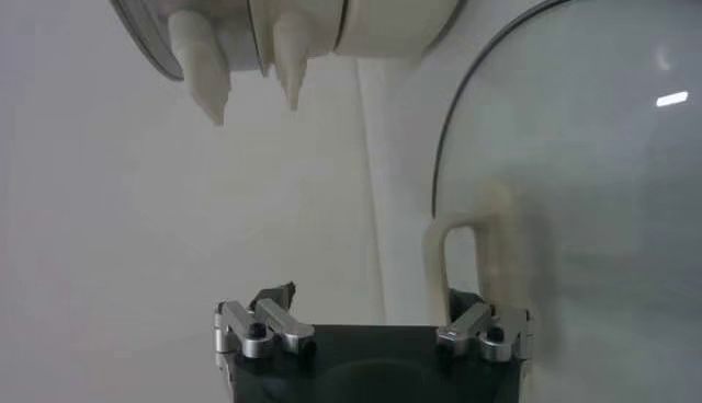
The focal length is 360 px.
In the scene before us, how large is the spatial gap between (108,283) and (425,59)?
539 mm

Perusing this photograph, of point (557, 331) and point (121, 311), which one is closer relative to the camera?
point (557, 331)

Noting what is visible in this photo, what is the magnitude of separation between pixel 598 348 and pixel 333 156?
1.470 ft

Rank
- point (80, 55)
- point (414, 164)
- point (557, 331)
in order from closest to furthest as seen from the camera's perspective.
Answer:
point (557, 331)
point (414, 164)
point (80, 55)

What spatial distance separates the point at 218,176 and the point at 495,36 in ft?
1.459

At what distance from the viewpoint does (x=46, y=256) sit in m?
0.520

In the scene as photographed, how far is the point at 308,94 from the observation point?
0.566 m

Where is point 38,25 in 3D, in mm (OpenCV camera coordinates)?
(-440, -248, 502)

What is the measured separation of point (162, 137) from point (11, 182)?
21.4 cm

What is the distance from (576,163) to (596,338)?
89 mm

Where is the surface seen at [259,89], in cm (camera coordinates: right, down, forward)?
(-14.4, -17.6, 55.6)

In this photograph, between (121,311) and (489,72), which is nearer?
(489,72)

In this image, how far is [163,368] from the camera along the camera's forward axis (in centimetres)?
55.0

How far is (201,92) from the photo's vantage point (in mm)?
225

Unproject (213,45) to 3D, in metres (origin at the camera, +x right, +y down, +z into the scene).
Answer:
(-0.087, -0.098, 0.223)

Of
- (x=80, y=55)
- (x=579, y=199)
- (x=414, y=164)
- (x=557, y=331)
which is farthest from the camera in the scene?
(x=80, y=55)

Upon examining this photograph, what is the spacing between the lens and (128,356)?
1.778 feet

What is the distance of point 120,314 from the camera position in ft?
1.764

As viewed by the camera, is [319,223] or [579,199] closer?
[579,199]

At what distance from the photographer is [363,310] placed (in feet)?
1.924

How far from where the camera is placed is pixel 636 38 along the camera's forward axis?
14.2 cm

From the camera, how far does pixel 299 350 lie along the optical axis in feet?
0.487

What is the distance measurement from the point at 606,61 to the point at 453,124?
0.456 ft
